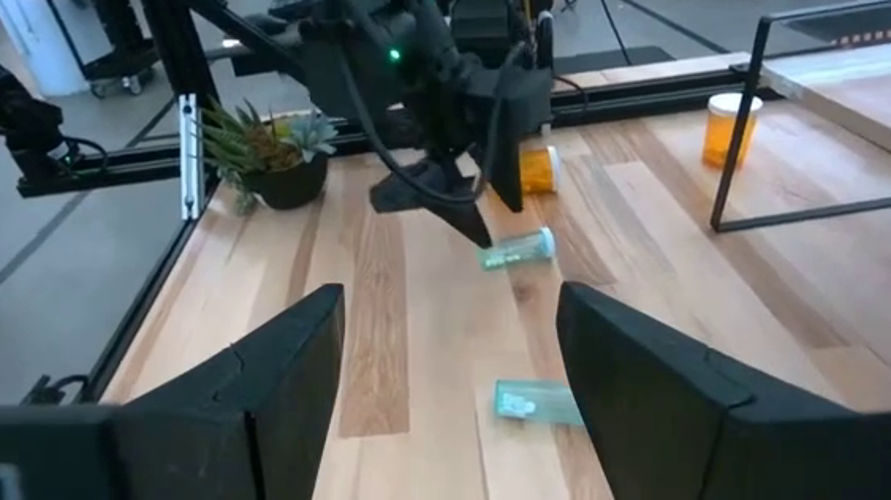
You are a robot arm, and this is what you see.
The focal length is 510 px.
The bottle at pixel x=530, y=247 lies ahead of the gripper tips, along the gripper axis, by 307 mm.
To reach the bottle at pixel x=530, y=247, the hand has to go right.
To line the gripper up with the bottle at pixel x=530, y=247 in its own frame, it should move 96 mm to the right and 122 mm down.
